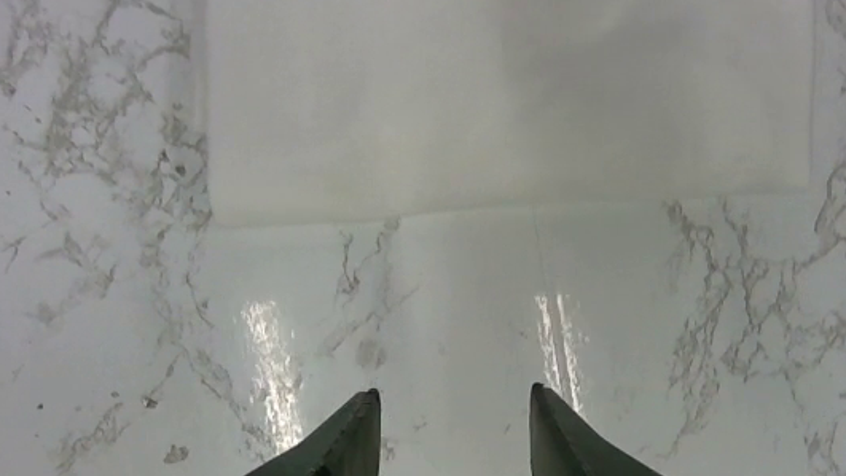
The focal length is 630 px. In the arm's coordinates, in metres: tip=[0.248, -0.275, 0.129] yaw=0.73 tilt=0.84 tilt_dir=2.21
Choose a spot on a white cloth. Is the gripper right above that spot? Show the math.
White cloth: pixel (392, 78)
Going straight down, the gripper lands at: (428, 360)
Gap right in the picture ≈ -0.014 m
Gap up in the picture ≈ 0.107 m
Picture right, in the arm's axes = (cos(yaw), sin(yaw)) = (cos(0.73), sin(0.73)) = (0.745, 0.667)
Picture up, in the arm's axes = (-sin(yaw), cos(yaw)) = (-0.667, 0.745)
Move = gap right * picture right + gap up * picture up = -0.014 * (0.745, 0.667) + 0.107 * (-0.667, 0.745) = (-0.082, 0.070) m
Target = tip + move = (0.248, -0.275) + (-0.082, 0.070) = (0.166, -0.205) m
Distance to move = sqrt((-0.082)^2 + 0.070^2) = 0.108 m
Lined up (within 0.02 m)? 0.108 >= 0.02, so no
